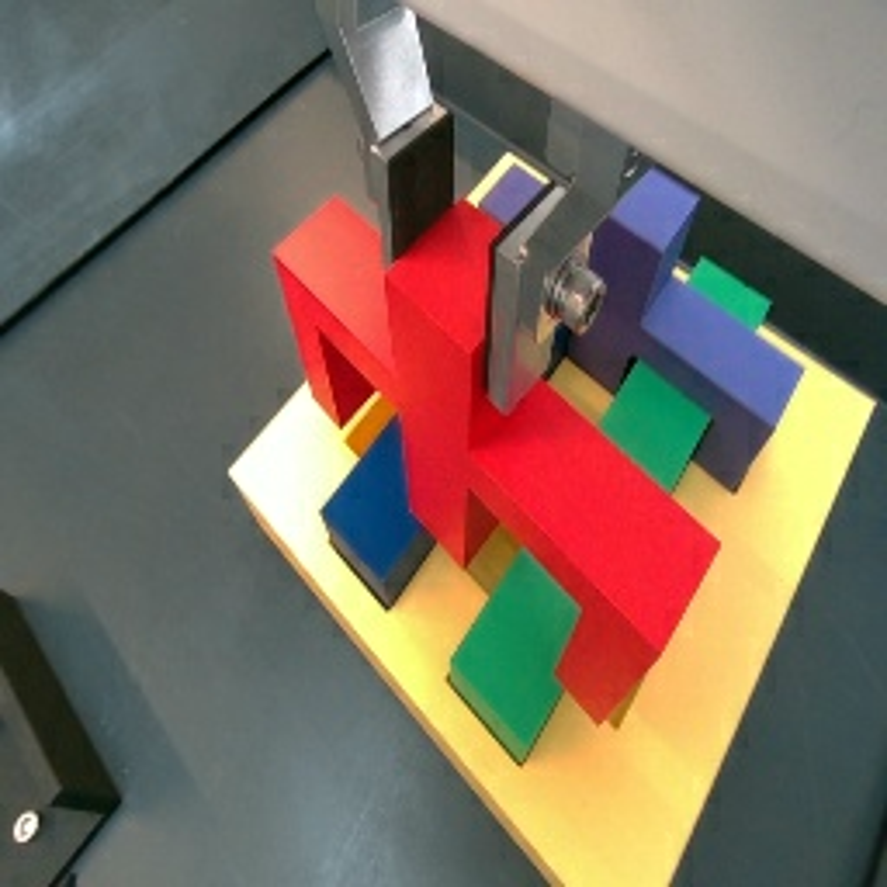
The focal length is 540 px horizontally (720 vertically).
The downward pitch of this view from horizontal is 60 deg.
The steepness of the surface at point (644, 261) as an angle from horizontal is 90 deg.
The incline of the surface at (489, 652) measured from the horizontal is 3 deg.
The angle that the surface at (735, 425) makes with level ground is 90 deg.
